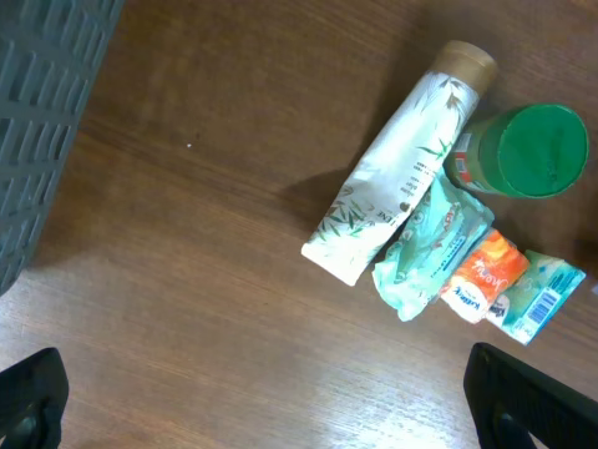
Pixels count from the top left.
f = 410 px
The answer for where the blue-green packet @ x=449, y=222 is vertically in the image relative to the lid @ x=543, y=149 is down.
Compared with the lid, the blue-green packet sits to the left in the photo.
